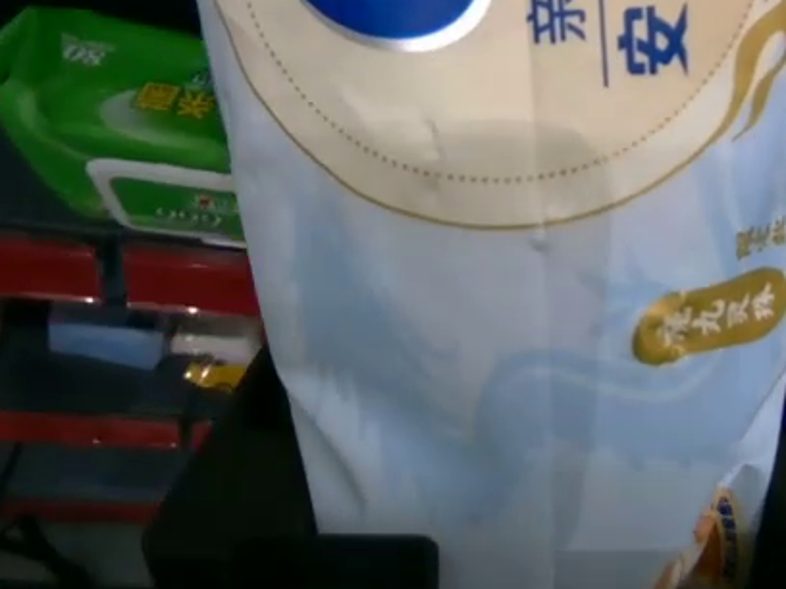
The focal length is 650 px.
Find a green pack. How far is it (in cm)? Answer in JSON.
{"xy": [91, 79], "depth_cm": 28.9}
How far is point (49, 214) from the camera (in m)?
0.366
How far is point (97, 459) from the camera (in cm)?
104.9
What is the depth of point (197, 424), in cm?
73.1
